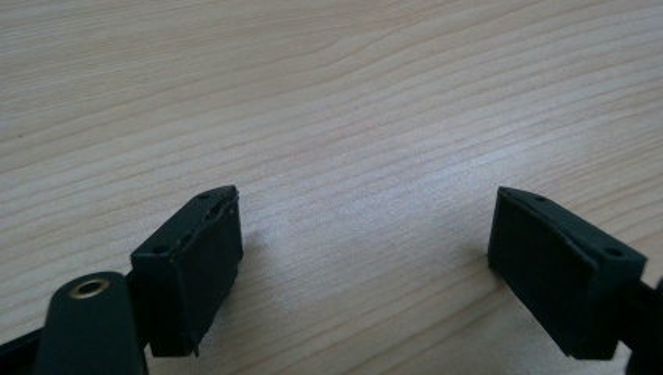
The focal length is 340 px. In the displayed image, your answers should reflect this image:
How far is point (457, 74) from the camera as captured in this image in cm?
14.1

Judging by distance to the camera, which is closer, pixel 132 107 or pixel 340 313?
pixel 340 313

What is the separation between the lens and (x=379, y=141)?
0.125m

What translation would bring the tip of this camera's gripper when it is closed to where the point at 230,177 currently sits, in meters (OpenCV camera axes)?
(-0.045, -0.011, 0.004)

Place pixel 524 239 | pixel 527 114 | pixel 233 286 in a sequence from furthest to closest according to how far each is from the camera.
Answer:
pixel 527 114
pixel 233 286
pixel 524 239

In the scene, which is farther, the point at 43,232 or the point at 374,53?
the point at 374,53

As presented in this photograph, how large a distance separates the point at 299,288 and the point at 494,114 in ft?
0.321

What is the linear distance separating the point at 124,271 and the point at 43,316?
0.023 metres

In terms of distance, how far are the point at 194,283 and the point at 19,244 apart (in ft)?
0.263

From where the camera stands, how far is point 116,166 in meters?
0.120

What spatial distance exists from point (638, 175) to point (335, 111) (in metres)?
0.109

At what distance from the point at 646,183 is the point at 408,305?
9.5 centimetres

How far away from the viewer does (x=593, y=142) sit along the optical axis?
0.408 ft

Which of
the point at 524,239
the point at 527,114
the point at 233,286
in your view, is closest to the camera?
the point at 524,239

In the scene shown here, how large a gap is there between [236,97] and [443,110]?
0.082 meters

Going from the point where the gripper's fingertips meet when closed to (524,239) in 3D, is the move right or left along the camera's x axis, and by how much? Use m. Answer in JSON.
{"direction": "right", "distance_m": 0.034}

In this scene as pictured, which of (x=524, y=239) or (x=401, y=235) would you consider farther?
(x=401, y=235)

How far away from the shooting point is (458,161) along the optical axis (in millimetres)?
120

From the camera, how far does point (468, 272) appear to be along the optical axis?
0.101 metres

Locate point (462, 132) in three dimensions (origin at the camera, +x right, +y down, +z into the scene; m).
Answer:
(0.049, -0.021, 0.127)

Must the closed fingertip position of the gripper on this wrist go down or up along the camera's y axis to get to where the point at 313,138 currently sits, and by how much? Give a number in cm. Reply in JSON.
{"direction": "up", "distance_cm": 2.6}

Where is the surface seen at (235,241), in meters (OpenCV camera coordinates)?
(-0.024, 0.013, 0.085)

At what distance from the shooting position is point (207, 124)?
5.07 inches

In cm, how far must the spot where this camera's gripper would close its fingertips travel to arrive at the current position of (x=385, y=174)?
1.6

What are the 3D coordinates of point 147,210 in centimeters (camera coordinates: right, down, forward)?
(-6.1, 0.7, 11.2)

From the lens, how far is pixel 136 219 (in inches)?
4.34

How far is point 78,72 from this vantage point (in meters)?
0.142
